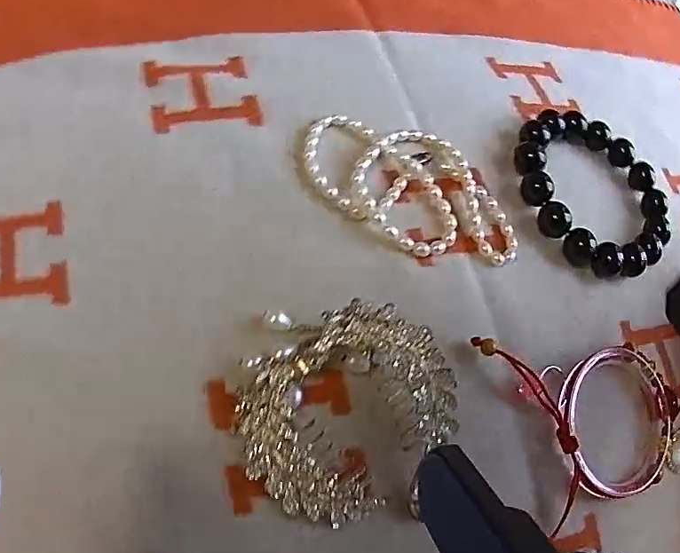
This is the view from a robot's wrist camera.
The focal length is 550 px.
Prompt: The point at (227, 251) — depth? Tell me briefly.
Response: The range from the camera to the point at (227, 251) is 19.1 cm.

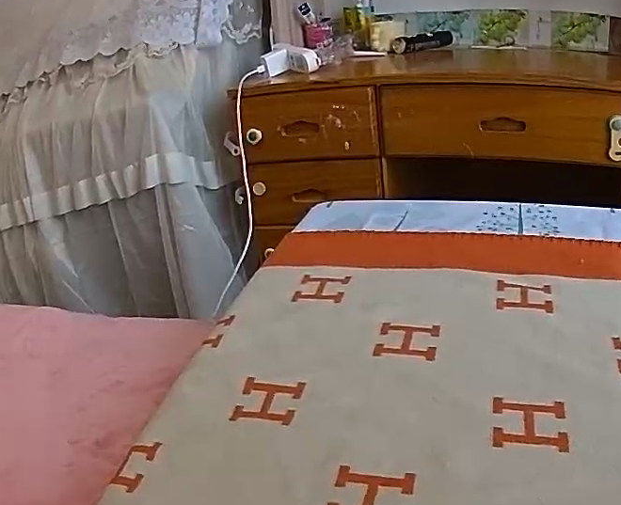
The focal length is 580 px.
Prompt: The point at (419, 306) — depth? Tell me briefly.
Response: The range from the camera to the point at (419, 306) is 45.6 cm.

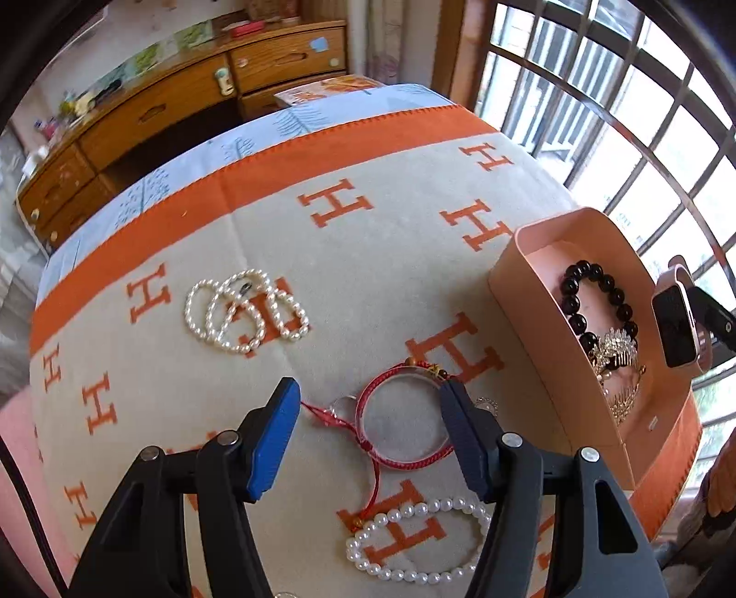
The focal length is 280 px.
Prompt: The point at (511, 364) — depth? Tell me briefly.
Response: The range from the camera to the point at (511, 364) is 16.1 cm.

